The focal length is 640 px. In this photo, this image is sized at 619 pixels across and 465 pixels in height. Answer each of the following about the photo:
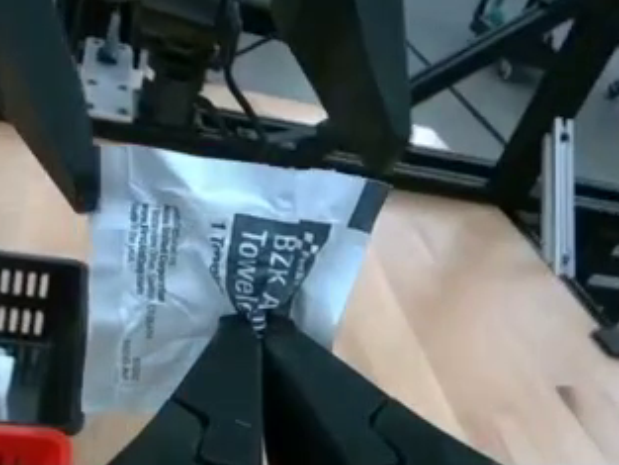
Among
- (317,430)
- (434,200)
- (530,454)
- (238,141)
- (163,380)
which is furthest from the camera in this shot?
(434,200)

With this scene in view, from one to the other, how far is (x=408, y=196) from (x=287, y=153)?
13.2 centimetres

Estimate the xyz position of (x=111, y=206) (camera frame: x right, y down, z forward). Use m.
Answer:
(-0.033, -0.004, 0.103)

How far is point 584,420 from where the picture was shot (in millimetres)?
461

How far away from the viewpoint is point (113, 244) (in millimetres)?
105

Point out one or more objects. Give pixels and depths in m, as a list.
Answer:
- white towelette packet (218, 289): 0.107 m

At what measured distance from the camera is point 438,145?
31.02 inches

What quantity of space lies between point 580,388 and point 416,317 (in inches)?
4.76

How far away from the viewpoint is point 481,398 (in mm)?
442

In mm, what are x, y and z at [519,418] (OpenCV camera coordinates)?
(130, 119, 438)

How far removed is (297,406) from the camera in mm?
78

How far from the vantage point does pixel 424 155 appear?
714 millimetres

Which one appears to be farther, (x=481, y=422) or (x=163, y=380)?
(x=481, y=422)

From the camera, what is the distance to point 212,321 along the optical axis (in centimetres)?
10.8

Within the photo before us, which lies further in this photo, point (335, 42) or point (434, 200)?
point (434, 200)

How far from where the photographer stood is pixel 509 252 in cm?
63.4

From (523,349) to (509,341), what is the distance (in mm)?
11

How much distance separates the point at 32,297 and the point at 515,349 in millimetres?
347
